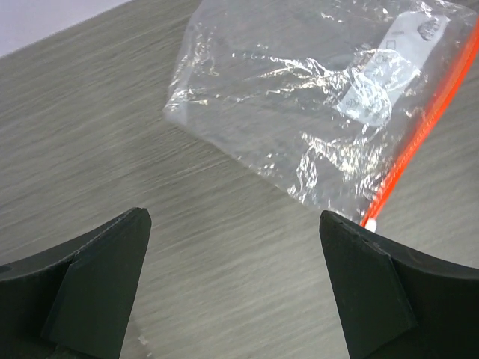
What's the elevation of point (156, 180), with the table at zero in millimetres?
0
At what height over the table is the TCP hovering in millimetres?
178
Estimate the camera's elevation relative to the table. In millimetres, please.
328
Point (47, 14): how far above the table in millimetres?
31
